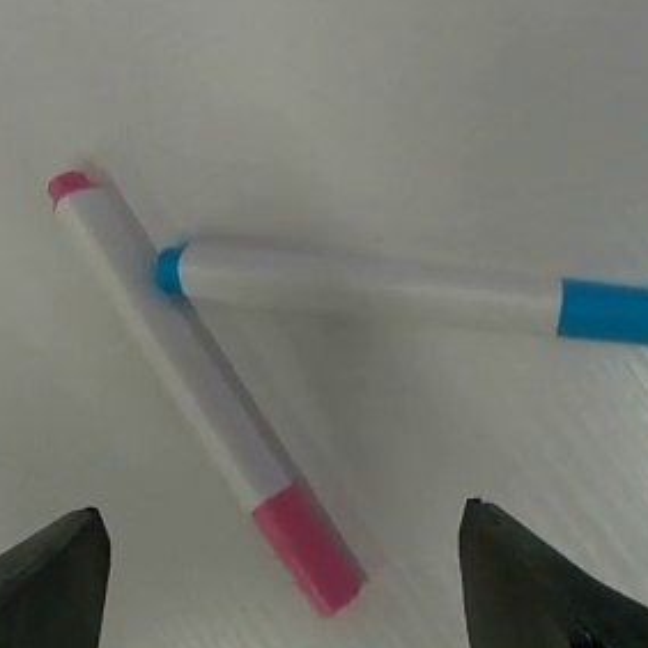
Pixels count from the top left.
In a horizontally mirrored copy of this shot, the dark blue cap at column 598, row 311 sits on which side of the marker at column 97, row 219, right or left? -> left
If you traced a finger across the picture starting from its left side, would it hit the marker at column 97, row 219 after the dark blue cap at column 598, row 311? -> no
